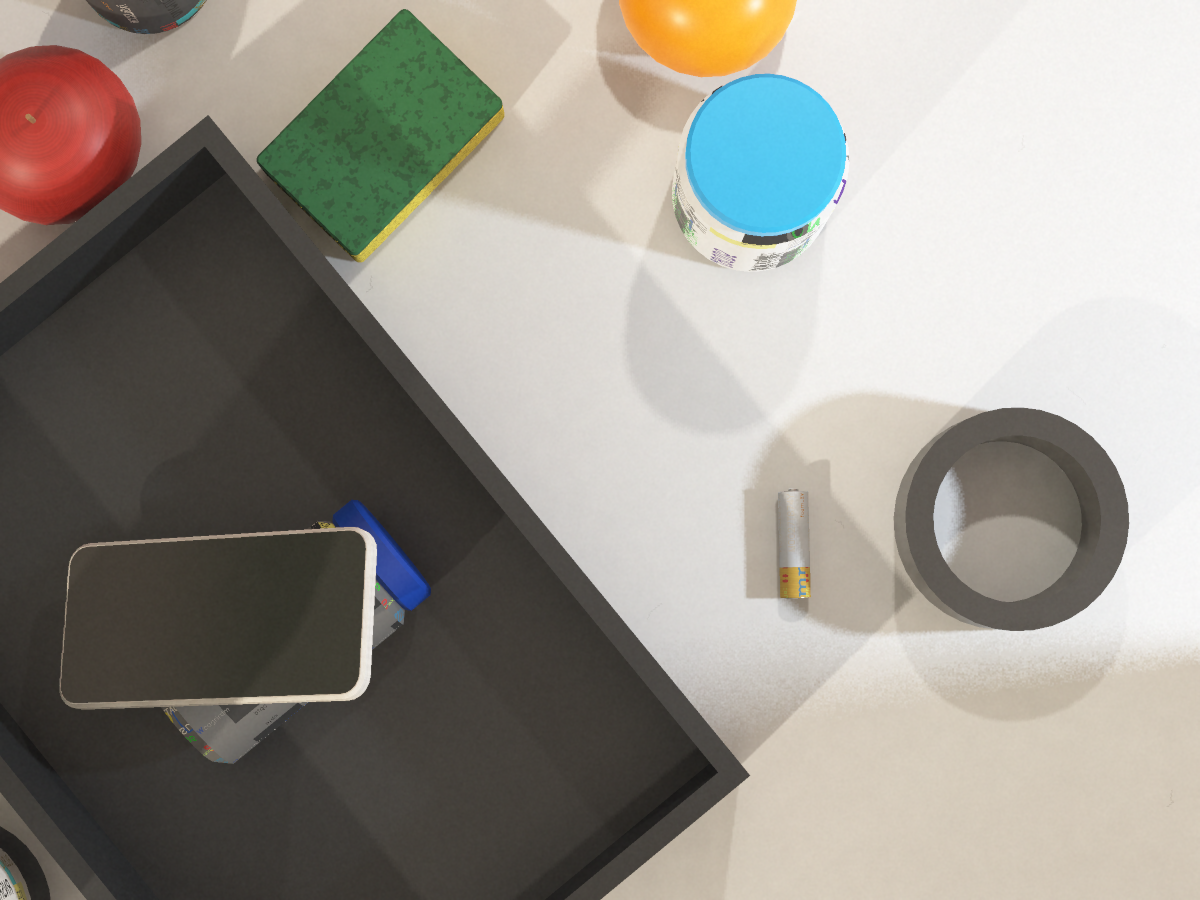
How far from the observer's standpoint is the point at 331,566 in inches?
45.18

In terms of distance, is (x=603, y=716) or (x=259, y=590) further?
(x=603, y=716)

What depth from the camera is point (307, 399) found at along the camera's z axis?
4.077ft

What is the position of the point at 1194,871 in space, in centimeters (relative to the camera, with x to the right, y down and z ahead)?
(27.8, 19.7, 123.4)

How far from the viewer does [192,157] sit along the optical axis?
1178 mm

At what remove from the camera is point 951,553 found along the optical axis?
124.2 centimetres

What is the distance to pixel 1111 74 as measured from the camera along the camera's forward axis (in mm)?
1254

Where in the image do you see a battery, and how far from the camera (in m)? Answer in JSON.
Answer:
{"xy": [794, 544], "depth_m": 1.228}

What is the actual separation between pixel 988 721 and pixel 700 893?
157mm

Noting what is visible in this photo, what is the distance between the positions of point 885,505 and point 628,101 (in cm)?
22.7

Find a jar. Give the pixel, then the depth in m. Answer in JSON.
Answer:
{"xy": [759, 172], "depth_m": 1.129}

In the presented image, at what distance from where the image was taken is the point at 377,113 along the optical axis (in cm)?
121.9

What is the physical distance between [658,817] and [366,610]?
0.164 m

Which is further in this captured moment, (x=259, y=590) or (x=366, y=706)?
(x=366, y=706)

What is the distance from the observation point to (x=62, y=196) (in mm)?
1189

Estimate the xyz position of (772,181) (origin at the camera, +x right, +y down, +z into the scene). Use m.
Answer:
(0.074, -0.115, 1.129)

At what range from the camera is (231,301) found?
4.085 feet

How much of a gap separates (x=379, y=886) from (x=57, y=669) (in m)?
0.182
